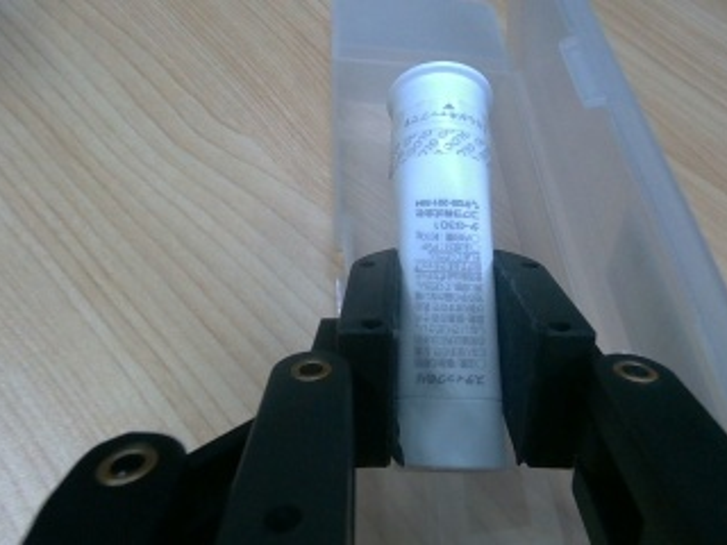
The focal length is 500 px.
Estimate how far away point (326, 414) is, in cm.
6.3
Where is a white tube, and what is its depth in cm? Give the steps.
Position in the image: (441, 214)
Edge pixels: (400, 268), (490, 264)
Span in the image = √((490 - 400)² + (268 - 264)²) = 90 px
Actual span ≈ 1.8 cm
Depth = focal length · actual span / span in the image = 500 · 1.8 / 90 = 10.0 cm
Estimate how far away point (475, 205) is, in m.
0.10
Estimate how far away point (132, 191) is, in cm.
16.4
